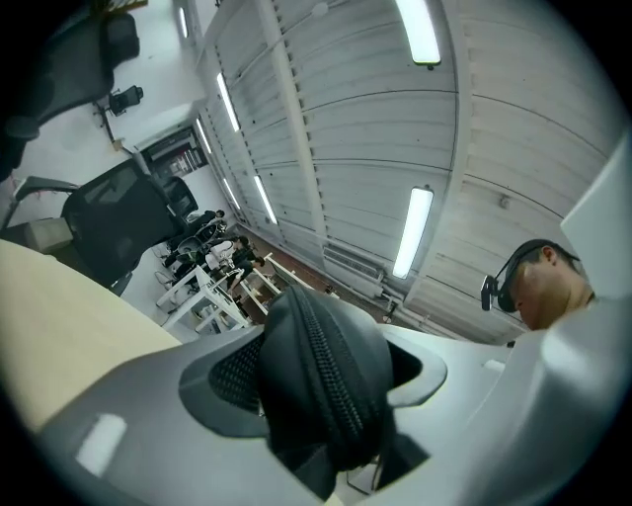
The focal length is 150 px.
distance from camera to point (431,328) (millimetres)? 2042 millimetres.
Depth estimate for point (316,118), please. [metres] 1.604 metres.
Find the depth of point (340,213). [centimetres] 249.7 centimetres.
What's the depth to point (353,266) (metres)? 2.682 metres.
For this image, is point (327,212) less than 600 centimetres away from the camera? Yes.
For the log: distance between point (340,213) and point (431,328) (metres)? 2.565 metres.
